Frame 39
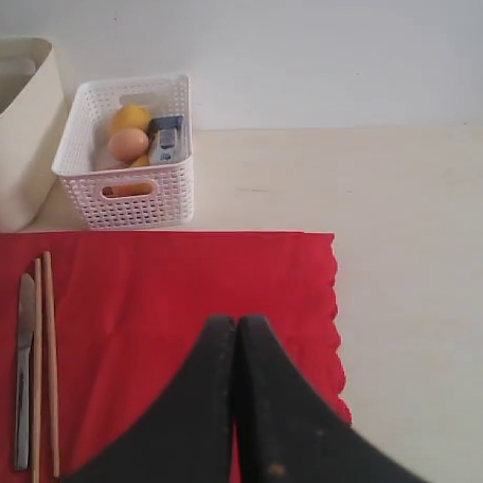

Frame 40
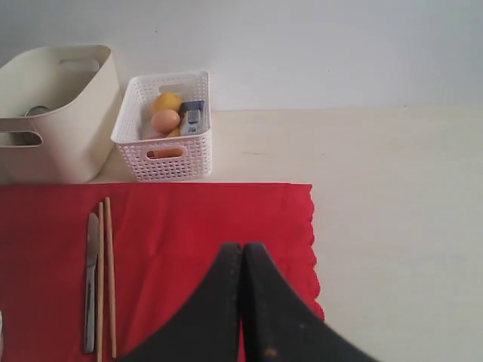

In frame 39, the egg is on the left.
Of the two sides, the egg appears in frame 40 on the left.
